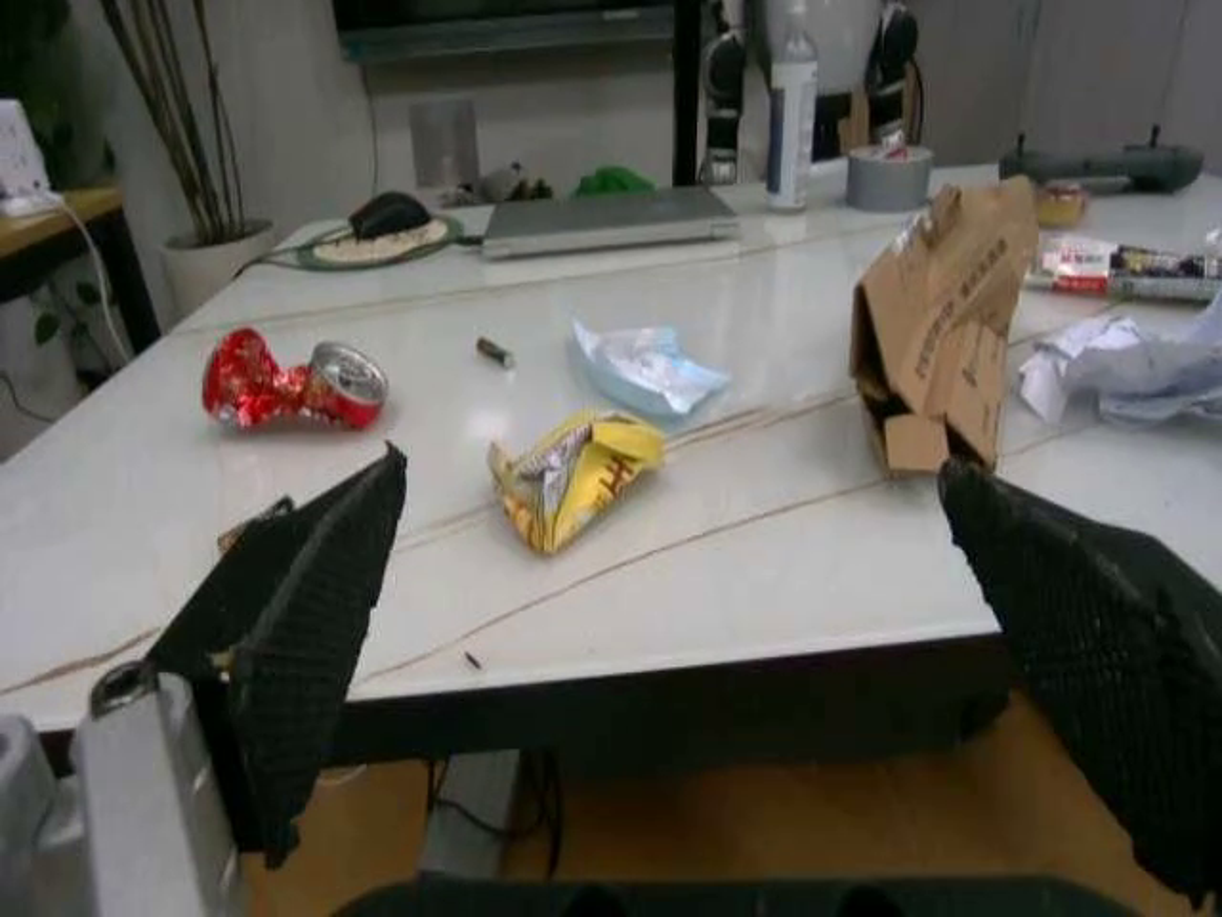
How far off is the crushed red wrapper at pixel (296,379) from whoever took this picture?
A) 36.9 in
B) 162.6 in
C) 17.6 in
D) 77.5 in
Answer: C
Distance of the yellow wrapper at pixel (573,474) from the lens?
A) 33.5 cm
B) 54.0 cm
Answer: A
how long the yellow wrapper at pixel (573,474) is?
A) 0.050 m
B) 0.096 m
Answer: B
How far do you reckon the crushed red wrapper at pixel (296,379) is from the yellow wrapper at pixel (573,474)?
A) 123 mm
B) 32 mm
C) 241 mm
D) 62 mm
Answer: C
